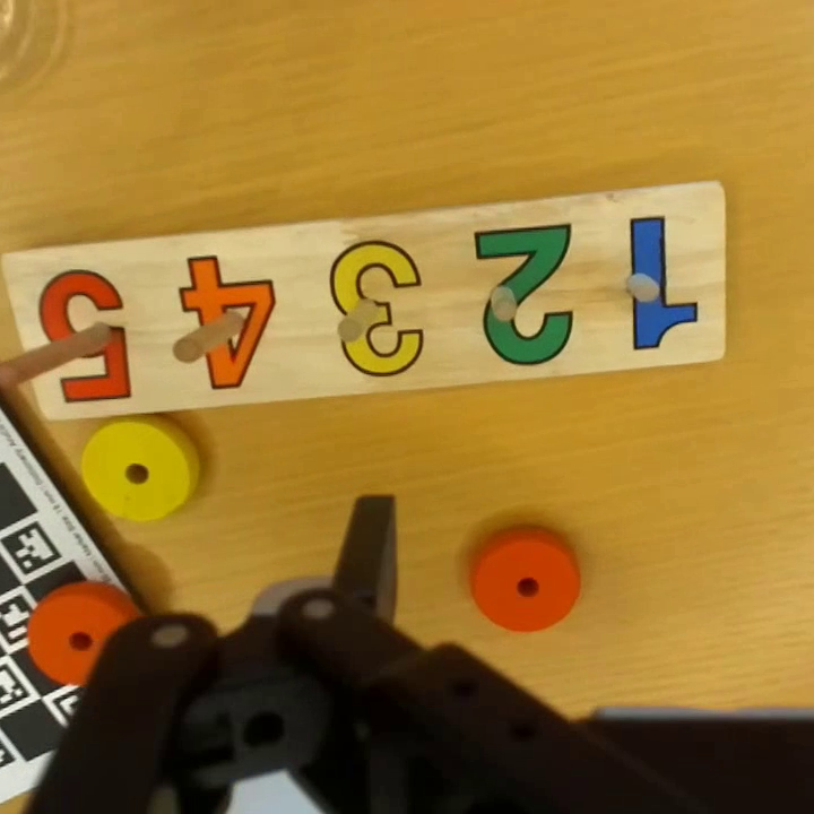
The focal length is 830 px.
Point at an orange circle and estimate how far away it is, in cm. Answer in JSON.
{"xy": [524, 569], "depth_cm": 27.7}
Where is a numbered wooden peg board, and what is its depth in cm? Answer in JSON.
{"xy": [559, 247], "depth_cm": 24.4}
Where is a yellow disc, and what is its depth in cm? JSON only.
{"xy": [141, 459], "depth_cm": 26.9}
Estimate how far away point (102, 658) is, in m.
0.103
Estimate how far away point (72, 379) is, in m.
0.259
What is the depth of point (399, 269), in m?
0.247
